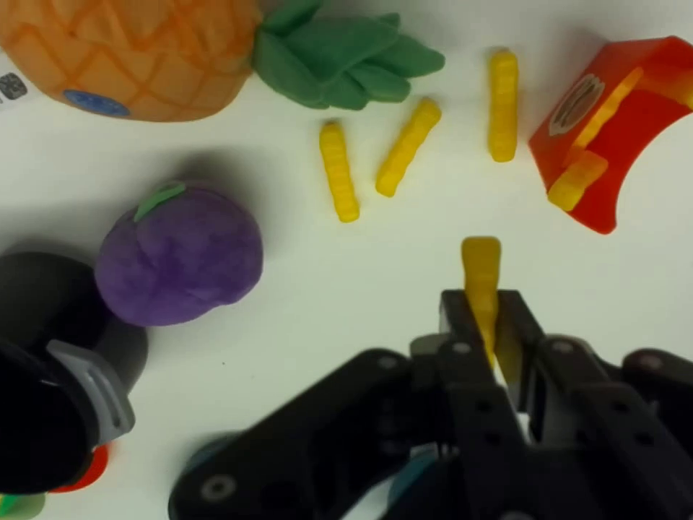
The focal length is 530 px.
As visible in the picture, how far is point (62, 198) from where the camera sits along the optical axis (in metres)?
0.30

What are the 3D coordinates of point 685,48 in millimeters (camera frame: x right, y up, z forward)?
(129, 81, 195)

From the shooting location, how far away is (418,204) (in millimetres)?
298

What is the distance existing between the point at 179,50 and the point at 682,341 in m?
0.35

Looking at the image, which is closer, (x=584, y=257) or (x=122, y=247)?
(x=122, y=247)

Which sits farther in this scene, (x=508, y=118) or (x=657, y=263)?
(x=657, y=263)

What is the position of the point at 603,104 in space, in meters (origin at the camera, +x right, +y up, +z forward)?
(0.109, 0.066, 0.219)

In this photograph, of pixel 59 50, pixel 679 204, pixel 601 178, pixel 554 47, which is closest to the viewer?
pixel 59 50

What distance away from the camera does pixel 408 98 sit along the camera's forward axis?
269mm

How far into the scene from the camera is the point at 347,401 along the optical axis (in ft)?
0.35

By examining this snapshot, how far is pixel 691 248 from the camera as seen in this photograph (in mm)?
307

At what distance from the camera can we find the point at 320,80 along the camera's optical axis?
0.722 ft

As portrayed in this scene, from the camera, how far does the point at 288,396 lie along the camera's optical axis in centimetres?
37.7

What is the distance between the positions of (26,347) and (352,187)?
0.17 metres

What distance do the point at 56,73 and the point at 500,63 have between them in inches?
7.39

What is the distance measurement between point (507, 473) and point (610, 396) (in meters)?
0.03

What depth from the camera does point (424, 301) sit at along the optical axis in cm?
33.2

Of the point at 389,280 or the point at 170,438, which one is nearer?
the point at 389,280

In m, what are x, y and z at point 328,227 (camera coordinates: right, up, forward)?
(-0.010, 0.019, 0.308)

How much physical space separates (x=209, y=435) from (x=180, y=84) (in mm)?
279

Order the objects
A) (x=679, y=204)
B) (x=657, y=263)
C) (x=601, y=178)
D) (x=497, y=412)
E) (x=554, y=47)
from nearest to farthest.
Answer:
(x=497, y=412) → (x=601, y=178) → (x=554, y=47) → (x=679, y=204) → (x=657, y=263)

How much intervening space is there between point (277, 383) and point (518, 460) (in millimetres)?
303

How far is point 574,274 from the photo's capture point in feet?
1.05
